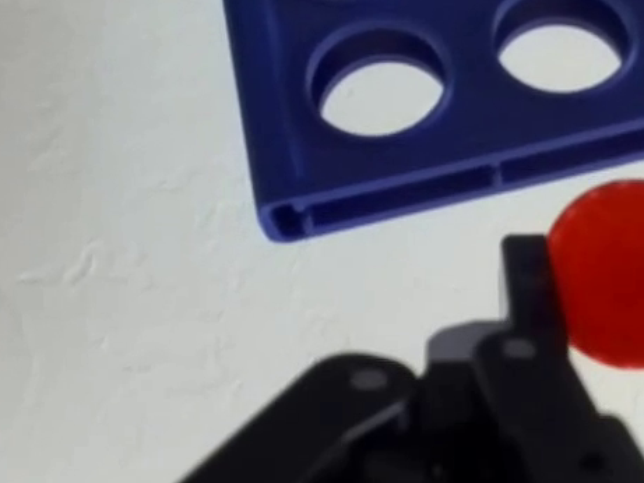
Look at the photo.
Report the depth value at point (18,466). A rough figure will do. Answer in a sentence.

It's roughly 0.26 meters from the lens.

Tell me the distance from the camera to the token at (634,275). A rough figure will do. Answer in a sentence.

The depth is 0.16 meters.

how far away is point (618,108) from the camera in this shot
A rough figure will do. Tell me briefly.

About 0.17 meters.

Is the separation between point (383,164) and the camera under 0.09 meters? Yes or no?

no

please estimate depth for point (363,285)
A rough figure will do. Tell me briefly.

Looks like 0.33 meters.

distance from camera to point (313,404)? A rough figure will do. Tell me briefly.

Roughly 0.11 meters from the viewpoint.

